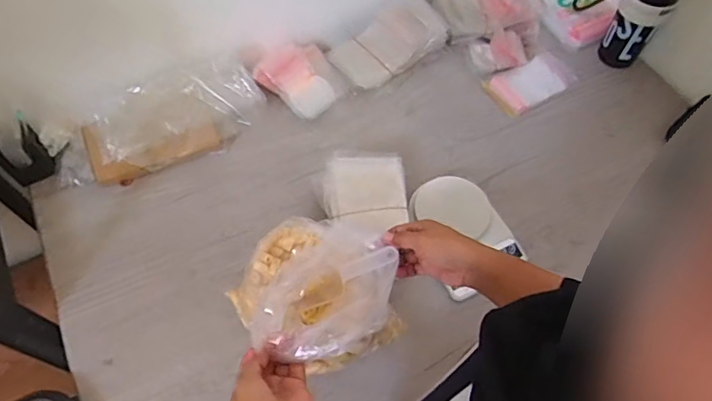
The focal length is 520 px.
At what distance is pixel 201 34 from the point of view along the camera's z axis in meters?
0.837

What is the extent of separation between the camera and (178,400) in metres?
0.693

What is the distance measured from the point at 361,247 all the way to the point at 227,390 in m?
0.274

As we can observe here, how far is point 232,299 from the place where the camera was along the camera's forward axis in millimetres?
736

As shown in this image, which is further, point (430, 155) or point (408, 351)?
point (430, 155)

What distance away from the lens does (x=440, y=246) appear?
23.34 inches

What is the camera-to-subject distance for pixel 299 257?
1.927 feet

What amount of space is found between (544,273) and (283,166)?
18.48 inches

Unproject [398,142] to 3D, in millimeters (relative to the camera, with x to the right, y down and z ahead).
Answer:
(73, -100, 888)

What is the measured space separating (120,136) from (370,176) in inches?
15.68

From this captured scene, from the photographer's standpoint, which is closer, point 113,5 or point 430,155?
point 113,5

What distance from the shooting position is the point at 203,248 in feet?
2.633

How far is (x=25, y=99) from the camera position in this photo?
2.578 ft

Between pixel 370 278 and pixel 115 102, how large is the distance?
51.8 cm

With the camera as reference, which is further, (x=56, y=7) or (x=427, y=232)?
(x=56, y=7)

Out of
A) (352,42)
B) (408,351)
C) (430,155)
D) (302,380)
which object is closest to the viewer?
(302,380)

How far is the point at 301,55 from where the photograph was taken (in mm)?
920

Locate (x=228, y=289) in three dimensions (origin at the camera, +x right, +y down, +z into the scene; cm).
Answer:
(-18.7, 13.0, 75.9)

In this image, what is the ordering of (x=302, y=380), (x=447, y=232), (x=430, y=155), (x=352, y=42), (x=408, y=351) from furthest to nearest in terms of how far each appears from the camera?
(x=352, y=42), (x=430, y=155), (x=408, y=351), (x=447, y=232), (x=302, y=380)

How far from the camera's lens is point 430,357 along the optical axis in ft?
2.340

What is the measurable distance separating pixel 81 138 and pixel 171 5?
26.1 cm

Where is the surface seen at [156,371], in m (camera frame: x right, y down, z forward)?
(-0.273, 0.234, 0.707)

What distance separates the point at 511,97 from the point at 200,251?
59.9cm
